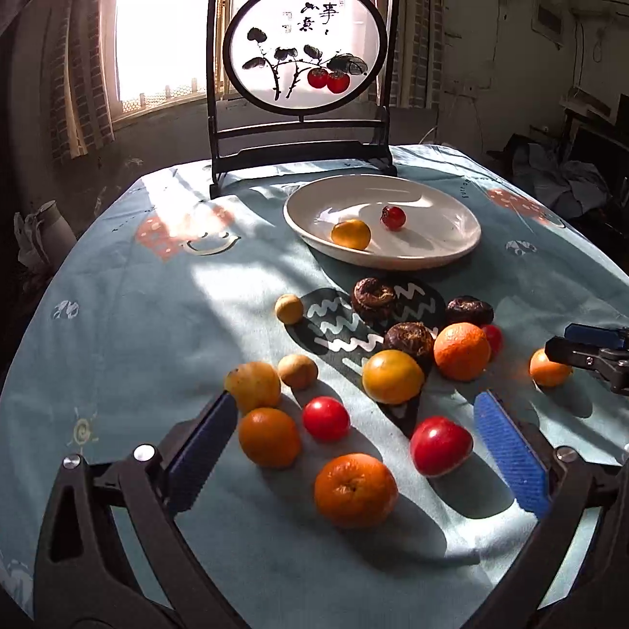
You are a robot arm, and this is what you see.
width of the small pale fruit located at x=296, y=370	3 centimeters
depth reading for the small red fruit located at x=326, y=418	18 centimeters
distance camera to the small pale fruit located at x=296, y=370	20 centimeters
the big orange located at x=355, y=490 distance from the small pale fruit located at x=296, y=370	9 centimeters
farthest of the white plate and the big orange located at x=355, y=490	the white plate
